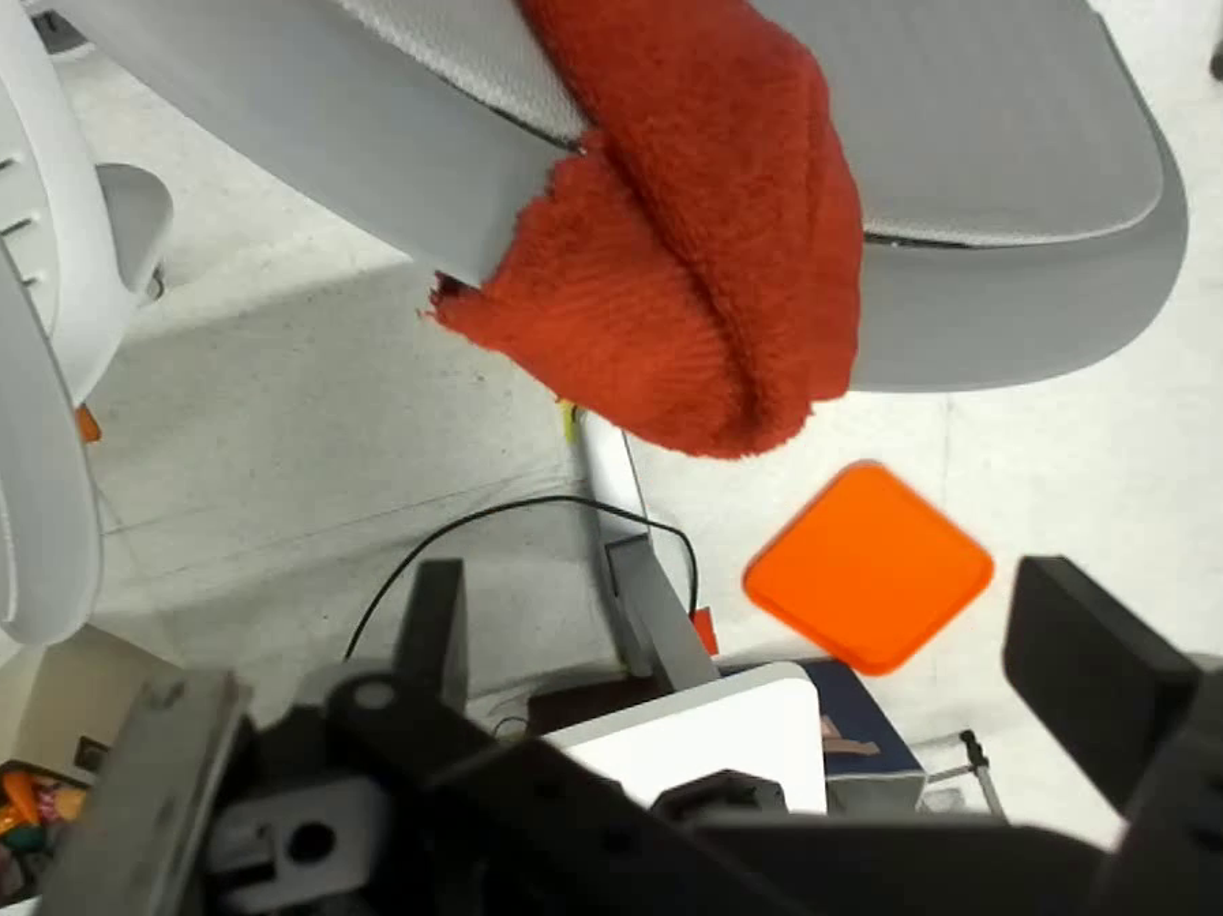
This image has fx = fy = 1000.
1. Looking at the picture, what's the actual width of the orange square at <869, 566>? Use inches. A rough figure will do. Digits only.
12
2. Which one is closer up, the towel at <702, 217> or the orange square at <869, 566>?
towel
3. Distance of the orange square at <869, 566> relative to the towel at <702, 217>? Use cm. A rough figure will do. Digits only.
146
